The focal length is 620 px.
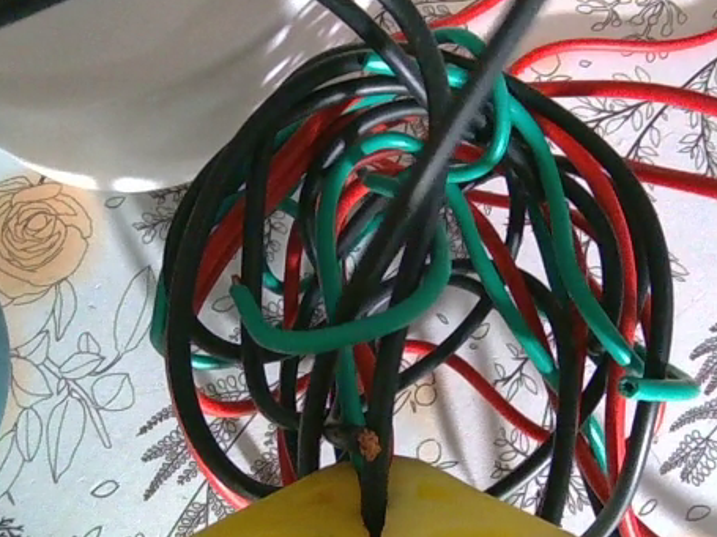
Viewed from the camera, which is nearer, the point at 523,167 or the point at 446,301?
the point at 523,167

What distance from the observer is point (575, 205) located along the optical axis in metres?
0.113

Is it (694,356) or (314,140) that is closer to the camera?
(314,140)

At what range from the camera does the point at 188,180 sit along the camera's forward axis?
148 millimetres

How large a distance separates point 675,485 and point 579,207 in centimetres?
7.6

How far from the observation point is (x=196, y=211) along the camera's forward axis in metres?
0.097

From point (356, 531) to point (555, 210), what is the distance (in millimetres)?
67

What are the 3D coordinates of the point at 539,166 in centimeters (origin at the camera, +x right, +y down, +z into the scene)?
(3.3, -1.9, 11.3)

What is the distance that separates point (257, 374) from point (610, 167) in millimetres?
71

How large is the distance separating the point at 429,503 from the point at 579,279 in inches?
1.99

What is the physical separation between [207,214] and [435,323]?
68mm

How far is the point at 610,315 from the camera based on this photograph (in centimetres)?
10.8

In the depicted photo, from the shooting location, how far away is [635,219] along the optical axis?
106mm

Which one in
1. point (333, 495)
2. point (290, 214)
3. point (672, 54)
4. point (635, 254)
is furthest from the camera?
point (672, 54)

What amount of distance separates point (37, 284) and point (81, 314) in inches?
0.50

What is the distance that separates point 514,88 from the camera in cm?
11.3

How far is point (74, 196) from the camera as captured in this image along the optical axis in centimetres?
14.7

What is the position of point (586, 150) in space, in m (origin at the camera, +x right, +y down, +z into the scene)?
(0.041, -0.021, 0.109)

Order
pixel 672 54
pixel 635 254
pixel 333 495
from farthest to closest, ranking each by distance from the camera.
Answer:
pixel 672 54 > pixel 635 254 > pixel 333 495

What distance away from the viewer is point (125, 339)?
5.51 inches

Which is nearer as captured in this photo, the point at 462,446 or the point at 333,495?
the point at 333,495

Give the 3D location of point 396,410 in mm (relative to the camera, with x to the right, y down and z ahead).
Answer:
(9, 32, 140)

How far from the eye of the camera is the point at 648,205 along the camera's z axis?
0.105 meters
